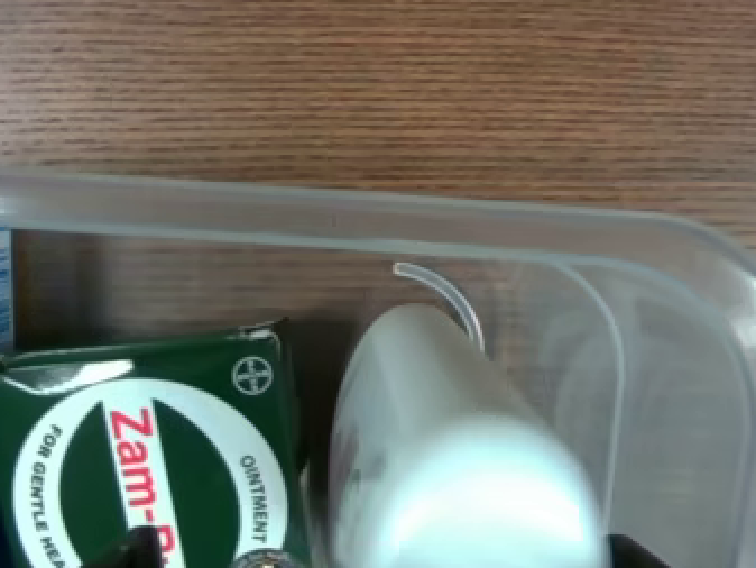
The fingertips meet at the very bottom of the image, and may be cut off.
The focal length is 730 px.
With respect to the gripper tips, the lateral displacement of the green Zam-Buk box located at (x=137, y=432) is 51 mm to the left.
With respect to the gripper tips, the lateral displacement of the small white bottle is 8 mm to the right.
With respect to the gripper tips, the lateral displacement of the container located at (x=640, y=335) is 61 mm to the right.
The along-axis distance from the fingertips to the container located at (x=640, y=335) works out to 90 mm.
